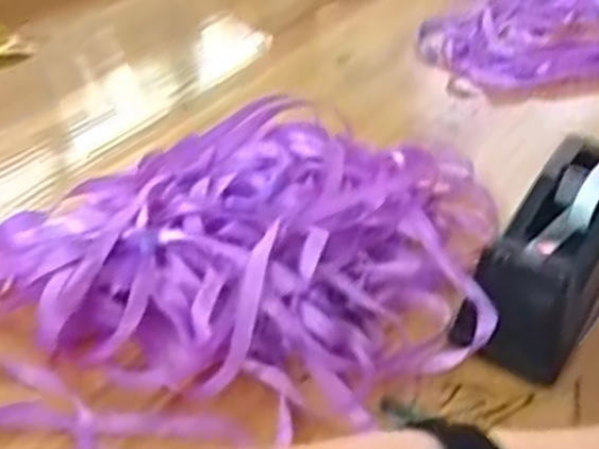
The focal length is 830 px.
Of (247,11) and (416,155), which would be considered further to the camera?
(247,11)

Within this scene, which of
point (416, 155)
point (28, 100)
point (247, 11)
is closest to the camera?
point (416, 155)

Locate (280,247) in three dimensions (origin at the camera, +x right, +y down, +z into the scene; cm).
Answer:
(-1.0, 1.2, 44.6)

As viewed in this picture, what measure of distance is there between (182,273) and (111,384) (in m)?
0.06

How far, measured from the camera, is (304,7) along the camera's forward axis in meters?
0.98

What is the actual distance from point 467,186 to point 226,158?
16.7 cm

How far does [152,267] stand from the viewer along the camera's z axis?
1.370 ft

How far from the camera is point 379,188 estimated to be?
49.2cm

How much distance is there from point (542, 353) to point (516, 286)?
0.04 meters

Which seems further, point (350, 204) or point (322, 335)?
point (350, 204)

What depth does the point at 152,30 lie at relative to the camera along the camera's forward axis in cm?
84.2

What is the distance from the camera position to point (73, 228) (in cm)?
45.0

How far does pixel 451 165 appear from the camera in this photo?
21.69 inches

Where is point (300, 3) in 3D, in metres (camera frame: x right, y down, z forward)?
(0.001, -0.263, 0.986)

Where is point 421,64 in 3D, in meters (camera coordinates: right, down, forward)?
(0.114, -0.149, 0.770)

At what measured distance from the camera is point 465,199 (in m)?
0.56

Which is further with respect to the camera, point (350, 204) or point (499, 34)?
point (499, 34)

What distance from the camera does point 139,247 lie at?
16.44 inches

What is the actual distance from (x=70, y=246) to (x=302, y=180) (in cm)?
14.5

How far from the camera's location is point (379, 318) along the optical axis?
45.1 centimetres

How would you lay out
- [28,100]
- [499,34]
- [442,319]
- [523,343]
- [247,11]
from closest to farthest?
1. [523,343]
2. [442,319]
3. [28,100]
4. [499,34]
5. [247,11]

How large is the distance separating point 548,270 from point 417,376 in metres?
0.09

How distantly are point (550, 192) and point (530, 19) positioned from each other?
1.344ft
